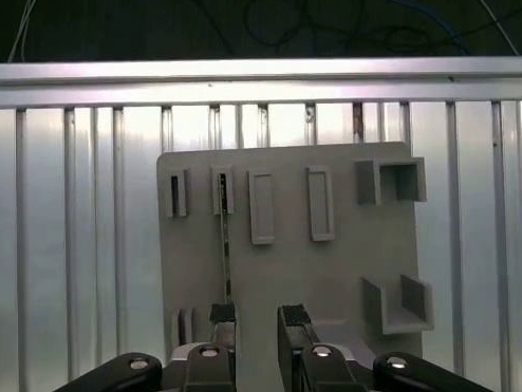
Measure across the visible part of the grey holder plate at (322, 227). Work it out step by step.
Physical size ≈ 20.6 cm
Edge pixels: (162, 283), (417, 270)
Size in pixels = sqrt((417 - 162)^2 + (283 - 270)^2) = 255 px
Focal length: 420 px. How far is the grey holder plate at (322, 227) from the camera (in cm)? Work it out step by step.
Depth = focal length * physical size / size in pixels = 420 * 20.6 / 255 = 33.9 cm
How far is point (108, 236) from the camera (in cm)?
34.1
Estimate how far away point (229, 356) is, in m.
0.111
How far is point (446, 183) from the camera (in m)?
0.349
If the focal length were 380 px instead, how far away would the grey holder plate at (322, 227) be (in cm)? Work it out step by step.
Depth = focal length * physical size / size in pixels = 380 * 20.6 / 255 = 30.7 cm
